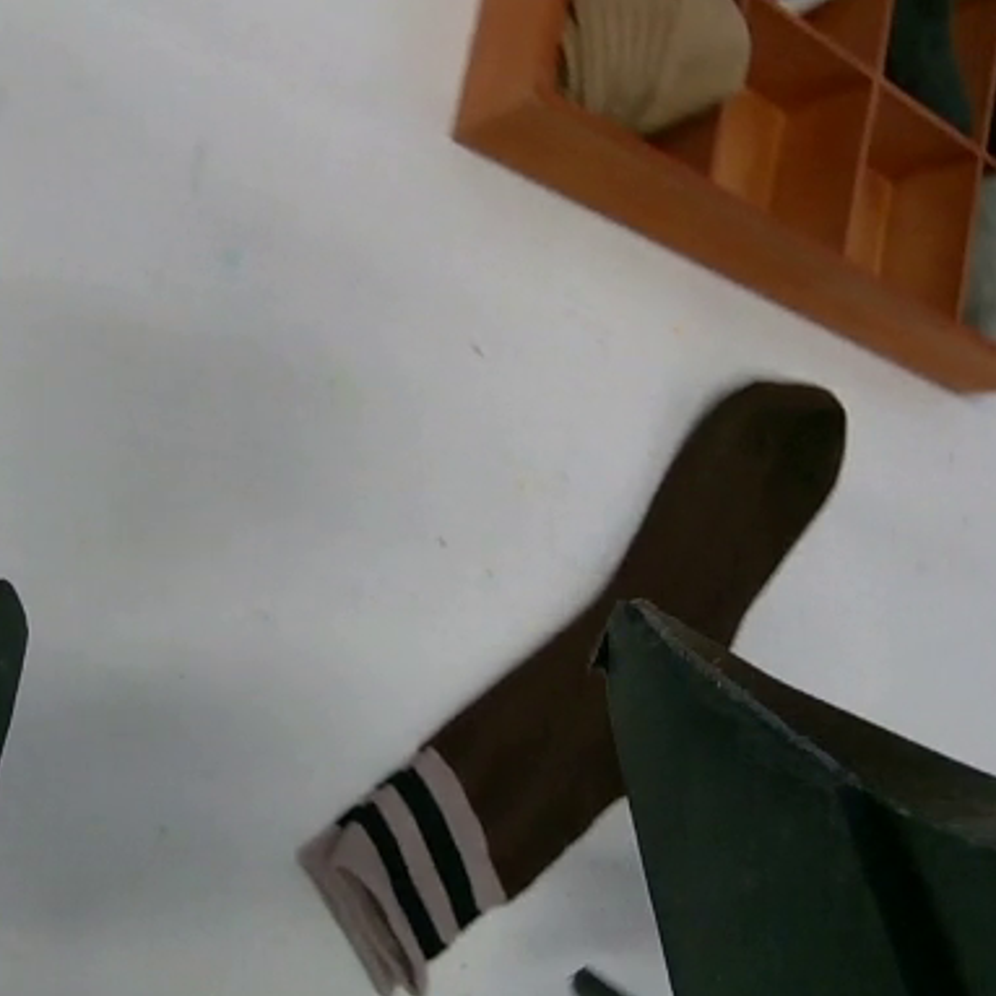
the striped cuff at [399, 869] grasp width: 2.5 inches
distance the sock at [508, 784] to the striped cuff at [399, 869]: 2.2 inches
